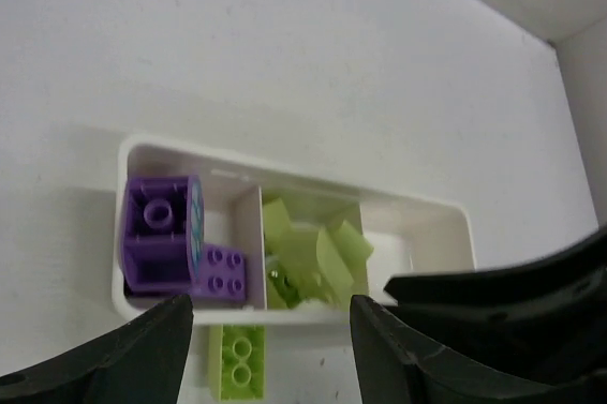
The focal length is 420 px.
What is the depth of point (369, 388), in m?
0.119
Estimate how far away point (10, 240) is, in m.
0.226
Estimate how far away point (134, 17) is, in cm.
29.8
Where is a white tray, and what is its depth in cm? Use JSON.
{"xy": [420, 236], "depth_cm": 38.9}
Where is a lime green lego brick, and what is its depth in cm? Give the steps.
Pixel: (237, 345)
Opposite edges: (208, 363), (264, 363)
Apparent span = 264 - 208 = 56 px
Physical span ~ 3.5 cm
Depth = focal length * physical span / apparent span = 420 * 3.5 / 56 = 26.2 cm
